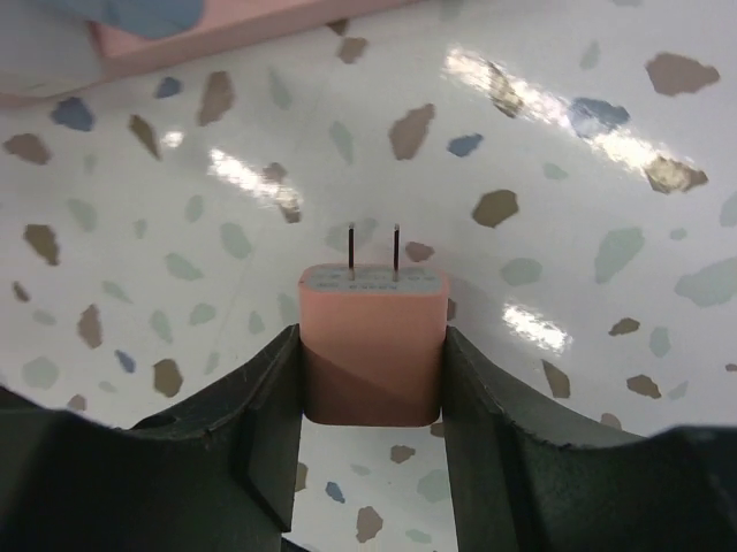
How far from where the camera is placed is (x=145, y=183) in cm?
17.7

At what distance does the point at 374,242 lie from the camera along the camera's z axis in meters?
0.169

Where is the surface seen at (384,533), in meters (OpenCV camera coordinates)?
(0.003, 0.113, 0.204)

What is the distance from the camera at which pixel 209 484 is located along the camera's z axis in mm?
61

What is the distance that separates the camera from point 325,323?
4.80 inches

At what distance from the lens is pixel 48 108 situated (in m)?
0.175

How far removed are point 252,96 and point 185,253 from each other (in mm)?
67

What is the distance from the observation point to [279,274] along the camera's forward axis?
0.584 ft

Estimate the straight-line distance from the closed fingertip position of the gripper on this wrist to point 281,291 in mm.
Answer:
50

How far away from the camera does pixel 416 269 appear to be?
0.450ft

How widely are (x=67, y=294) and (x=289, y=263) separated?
4.12 inches

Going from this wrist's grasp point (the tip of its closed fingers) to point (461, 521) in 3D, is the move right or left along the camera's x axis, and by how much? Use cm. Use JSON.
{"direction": "right", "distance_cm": 2.1}

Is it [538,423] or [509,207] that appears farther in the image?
[509,207]

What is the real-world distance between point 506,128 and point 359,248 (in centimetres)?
6.6

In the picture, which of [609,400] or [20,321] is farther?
[20,321]

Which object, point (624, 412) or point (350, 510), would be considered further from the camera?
point (350, 510)

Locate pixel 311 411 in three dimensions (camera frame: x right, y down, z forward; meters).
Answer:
(-0.019, 0.037, 0.131)

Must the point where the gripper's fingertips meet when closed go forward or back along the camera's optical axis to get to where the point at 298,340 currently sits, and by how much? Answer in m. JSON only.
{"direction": "back", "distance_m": 0.020}

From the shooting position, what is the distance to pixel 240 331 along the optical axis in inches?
7.39

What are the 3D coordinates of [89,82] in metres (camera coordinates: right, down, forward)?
(-0.085, -0.059, 0.132)

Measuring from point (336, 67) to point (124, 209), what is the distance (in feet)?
0.335

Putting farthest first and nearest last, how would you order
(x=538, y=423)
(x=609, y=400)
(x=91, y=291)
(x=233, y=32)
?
1. (x=91, y=291)
2. (x=609, y=400)
3. (x=233, y=32)
4. (x=538, y=423)

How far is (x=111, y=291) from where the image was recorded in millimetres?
193

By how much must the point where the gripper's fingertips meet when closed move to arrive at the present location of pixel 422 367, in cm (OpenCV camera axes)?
(1.4, 0.5, -2.4)

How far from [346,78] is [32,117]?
0.418 ft

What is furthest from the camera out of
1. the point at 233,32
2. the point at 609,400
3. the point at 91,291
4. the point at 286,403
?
the point at 91,291

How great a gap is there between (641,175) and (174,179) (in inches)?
6.62
